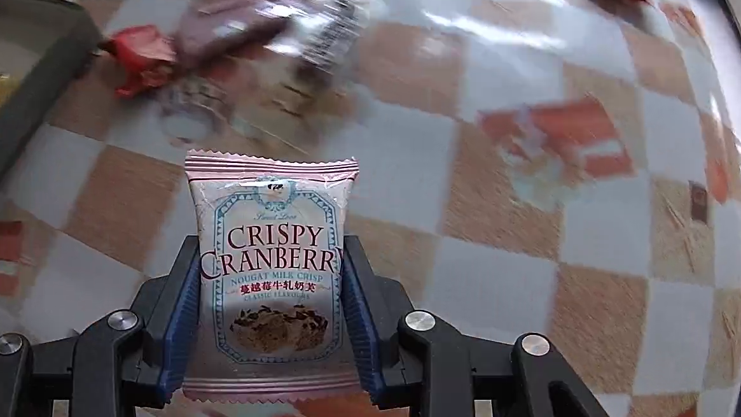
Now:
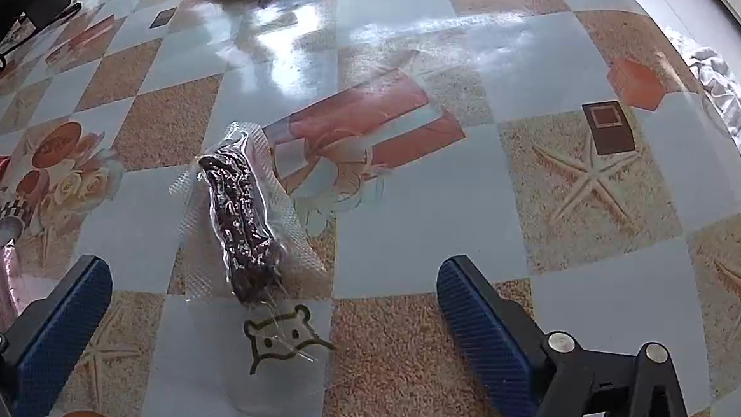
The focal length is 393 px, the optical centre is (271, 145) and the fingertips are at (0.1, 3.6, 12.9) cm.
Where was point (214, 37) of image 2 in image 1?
out of view
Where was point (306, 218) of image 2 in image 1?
[543, 197]
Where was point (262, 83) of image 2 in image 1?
[502, 62]
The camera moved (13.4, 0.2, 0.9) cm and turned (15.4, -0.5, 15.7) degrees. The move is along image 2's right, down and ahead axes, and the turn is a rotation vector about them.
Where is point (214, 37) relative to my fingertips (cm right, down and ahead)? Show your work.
In image 1: out of view, so can't triangulate
Depth ≈ 25.1 cm
Right of the camera ≈ -3.8 cm
Down from the camera ≈ -7.1 cm
Offset = (right, down, depth) - fingertips = (-3.8, -7.1, 25.1) - (0.1, 3.6, 12.9) = (-3.9, -10.7, 12.2) cm
Is that point where the fingertips would close? no
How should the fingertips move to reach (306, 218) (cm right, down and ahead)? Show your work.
In image 1: (543, 197)
Lens distortion: too large to triangulate
Depth ≈ 14.4 cm
Right of the camera = (x - centre x) · depth / focal length = (306 - 271) · 14.4 / 393 = 1.3 cm
Down from the camera = (y - centre y) · depth / focal length = (218 - 145) · 14.4 / 393 = 2.7 cm
Offset = (right, down, depth) - fingertips = (1.3, 2.7, 14.4) - (0.1, 3.6, 12.9) = (1.2, -0.9, 1.5) cm
Is that point where the fingertips would close? no
